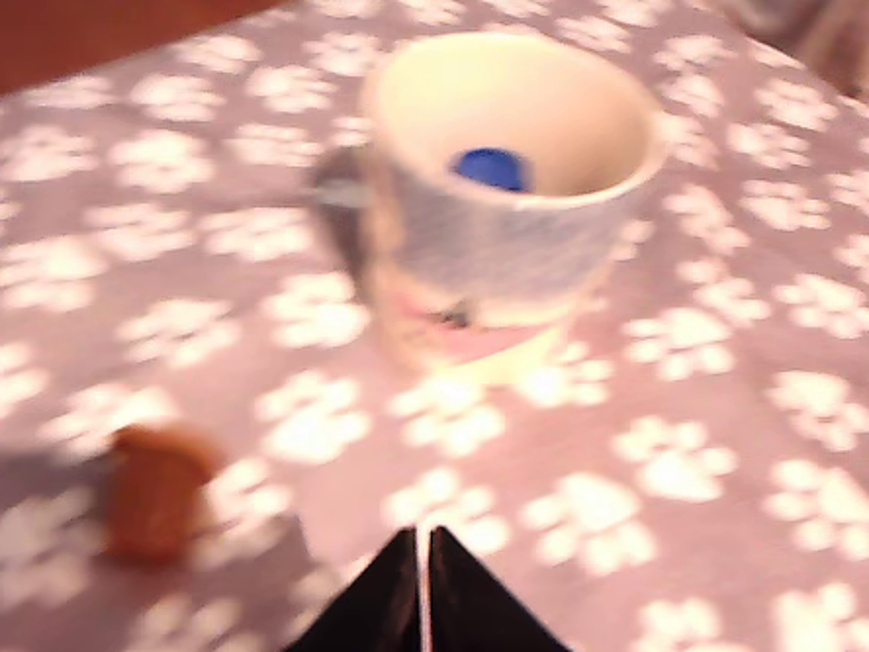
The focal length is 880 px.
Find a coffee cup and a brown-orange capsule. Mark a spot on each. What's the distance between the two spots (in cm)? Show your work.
Coffee cup: at (505, 196), depth ≈ 21.7 cm
Brown-orange capsule: at (157, 488), depth ≈ 21.9 cm
Difference across the image ≈ 11.2 cm
Depth difference = 21.9 - 21.7 = 0.2 cm
Straight-line distance = sqrt(difference across the image^2 + depth difference^2) = sqrt(11.2^2 + 0.2^2) = 11.2 cm
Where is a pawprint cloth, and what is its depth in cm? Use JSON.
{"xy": [772, 529], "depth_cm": 25.3}
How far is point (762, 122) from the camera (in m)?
0.395
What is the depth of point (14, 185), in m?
0.315
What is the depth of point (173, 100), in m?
0.361
